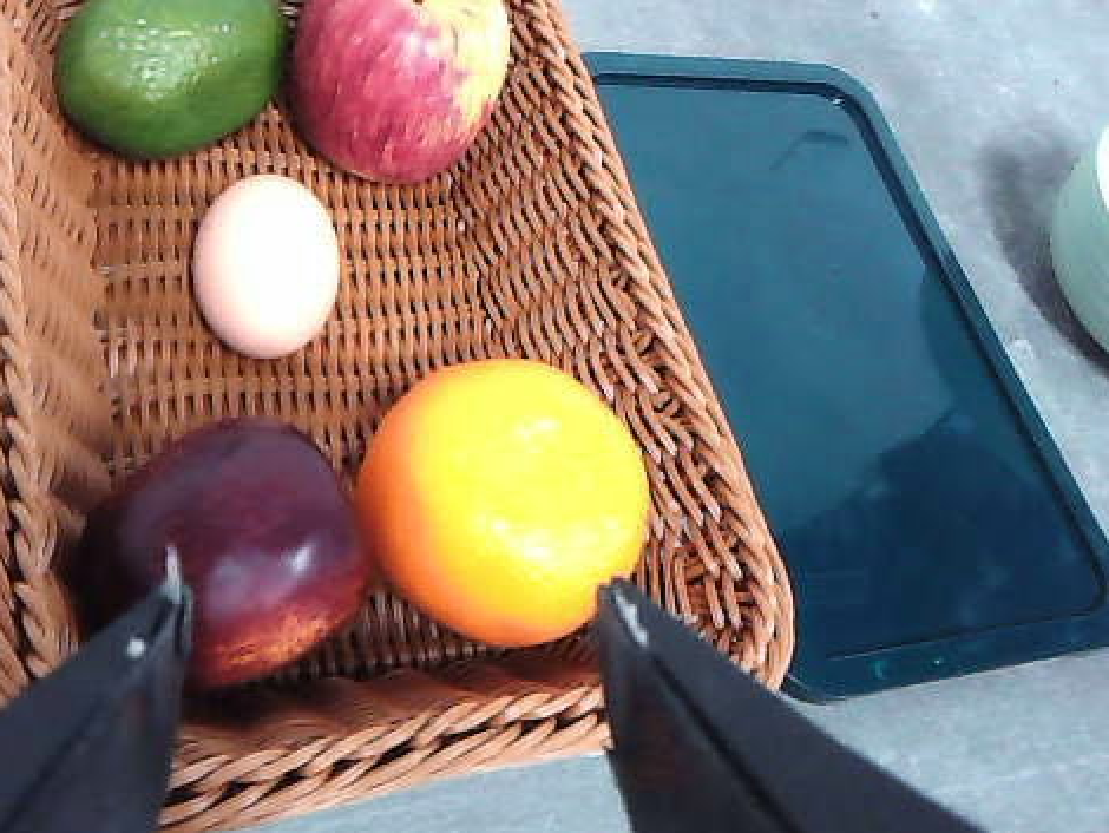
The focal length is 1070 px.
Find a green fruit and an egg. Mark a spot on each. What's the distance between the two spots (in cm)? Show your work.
Green fruit: at (171, 57), depth ≈ 32.2 cm
Egg: at (265, 265), depth ≈ 30.8 cm
Difference in the image plane ≈ 7.0 cm
Depth difference = 32.2 - 30.8 = 1.4 cm
Total distance = √(difference in the image plane² + depth difference²) = √(7.0² + 1.4²) = 7.1 cm
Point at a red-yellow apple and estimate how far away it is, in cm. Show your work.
Location: (402, 41)
Opposite edges: (299, 30), (496, 96)
Size in the image = √((496 - 299)² + (96 - 30)²) = 208 px
Actual size ≈ 6.7 cm
Distance = focal length × actual size / size in the image = 1070 × 6.7 / 208 = 34.5 cm
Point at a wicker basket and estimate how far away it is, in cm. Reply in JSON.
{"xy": [522, 253], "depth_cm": 36.3}
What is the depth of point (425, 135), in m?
0.346
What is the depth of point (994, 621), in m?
0.373
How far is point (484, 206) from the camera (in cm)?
38.1
